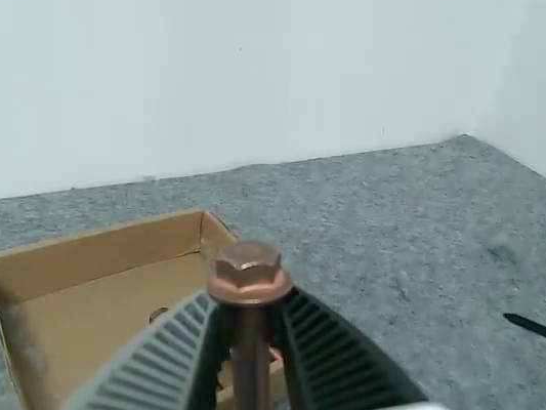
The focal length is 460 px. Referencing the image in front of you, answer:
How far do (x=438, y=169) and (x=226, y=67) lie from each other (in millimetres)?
296

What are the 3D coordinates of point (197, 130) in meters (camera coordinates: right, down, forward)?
(-0.080, -0.078, 0.492)

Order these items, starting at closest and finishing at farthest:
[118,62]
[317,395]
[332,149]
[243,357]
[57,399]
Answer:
[317,395], [243,357], [57,399], [118,62], [332,149]

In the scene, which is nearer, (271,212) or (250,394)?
(250,394)

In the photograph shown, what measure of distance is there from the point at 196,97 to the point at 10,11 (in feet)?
0.554

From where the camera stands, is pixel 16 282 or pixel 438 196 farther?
pixel 438 196

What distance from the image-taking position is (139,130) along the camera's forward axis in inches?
18.12

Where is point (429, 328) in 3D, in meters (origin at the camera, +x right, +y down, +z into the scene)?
(0.127, 0.100, 0.368)

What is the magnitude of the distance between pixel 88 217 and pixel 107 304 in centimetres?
11.6

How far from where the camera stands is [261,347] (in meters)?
0.118

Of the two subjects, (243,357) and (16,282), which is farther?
(16,282)

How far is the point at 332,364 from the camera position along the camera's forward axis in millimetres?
92

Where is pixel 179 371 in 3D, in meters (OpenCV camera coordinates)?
(-0.018, 0.032, 0.089)

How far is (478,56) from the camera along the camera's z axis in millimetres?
640

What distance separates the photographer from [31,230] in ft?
1.306

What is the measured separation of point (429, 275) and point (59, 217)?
33.6 centimetres

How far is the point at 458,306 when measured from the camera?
0.391m

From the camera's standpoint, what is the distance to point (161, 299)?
343 mm

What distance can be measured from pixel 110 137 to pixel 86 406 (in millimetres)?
400

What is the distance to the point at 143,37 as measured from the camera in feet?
1.356

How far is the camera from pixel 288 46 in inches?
19.26

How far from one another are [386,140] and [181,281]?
0.396 metres

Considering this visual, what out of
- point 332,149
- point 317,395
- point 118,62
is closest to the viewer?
point 317,395
